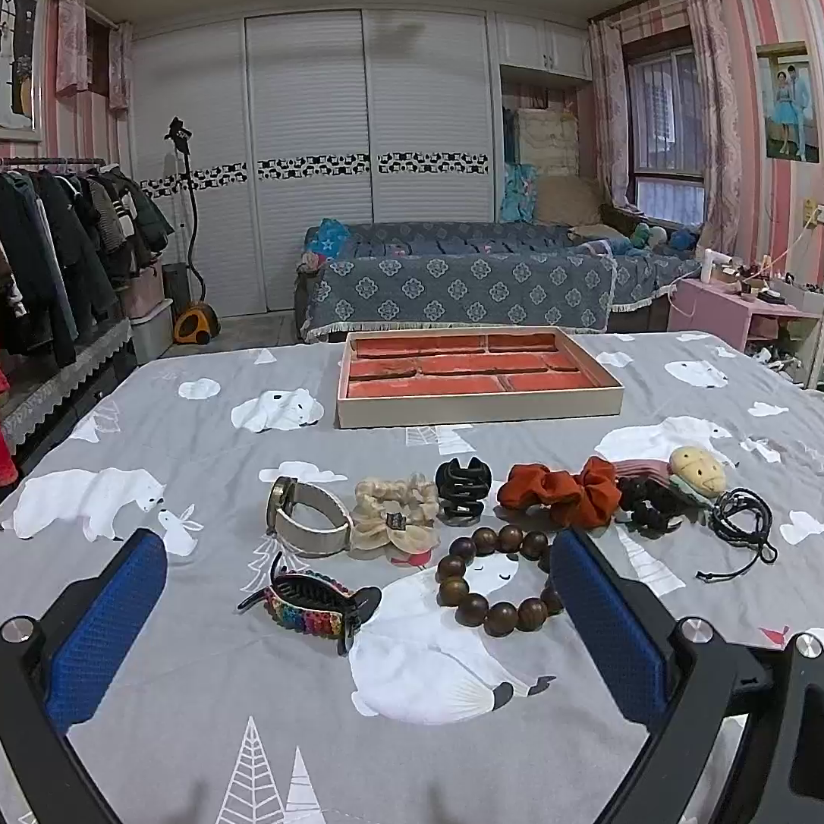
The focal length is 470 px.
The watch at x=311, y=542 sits 330 mm from the camera.
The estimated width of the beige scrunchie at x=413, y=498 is 64 mm.
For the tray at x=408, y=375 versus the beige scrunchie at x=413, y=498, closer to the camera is the beige scrunchie.
